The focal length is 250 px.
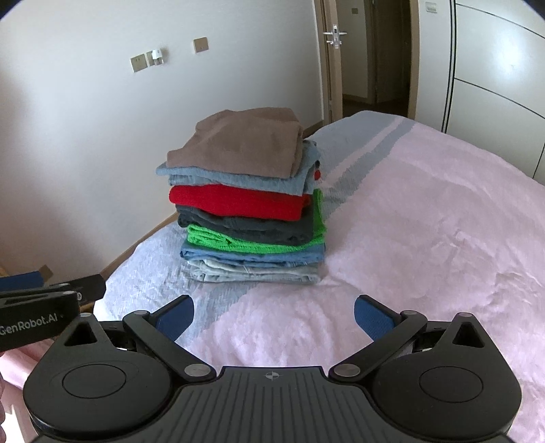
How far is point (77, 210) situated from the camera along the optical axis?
1.059 m

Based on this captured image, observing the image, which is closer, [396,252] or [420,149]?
[396,252]

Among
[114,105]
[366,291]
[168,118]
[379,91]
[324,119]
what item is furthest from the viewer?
[379,91]

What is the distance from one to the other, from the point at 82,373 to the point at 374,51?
3.426 m

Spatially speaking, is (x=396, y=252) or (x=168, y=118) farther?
(x=168, y=118)

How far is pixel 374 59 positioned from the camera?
7.578 feet

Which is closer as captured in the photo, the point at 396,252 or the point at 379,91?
the point at 396,252

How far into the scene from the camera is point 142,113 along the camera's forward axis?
1.096 meters

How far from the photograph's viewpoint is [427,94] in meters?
1.411

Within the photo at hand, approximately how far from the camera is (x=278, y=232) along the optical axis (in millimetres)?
456

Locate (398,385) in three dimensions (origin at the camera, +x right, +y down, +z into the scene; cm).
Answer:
(3.2, 3.6, 4.9)

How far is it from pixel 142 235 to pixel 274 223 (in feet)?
4.192

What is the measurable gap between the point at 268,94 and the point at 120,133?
107.4 centimetres

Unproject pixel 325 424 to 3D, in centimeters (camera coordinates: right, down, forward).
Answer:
(1.2, 3.8, 4.1)

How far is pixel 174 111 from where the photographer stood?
1.229 metres

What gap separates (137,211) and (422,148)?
58.60 inches

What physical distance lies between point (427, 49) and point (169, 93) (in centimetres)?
176.5

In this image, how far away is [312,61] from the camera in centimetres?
175.8

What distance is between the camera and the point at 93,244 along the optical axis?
1214 millimetres

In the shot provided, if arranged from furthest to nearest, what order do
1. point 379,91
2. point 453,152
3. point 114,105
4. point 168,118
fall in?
point 379,91 > point 168,118 > point 114,105 > point 453,152

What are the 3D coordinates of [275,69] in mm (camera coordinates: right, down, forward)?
(59, -1231, 1555)

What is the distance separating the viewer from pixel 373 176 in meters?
0.719

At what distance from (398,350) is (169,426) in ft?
0.220
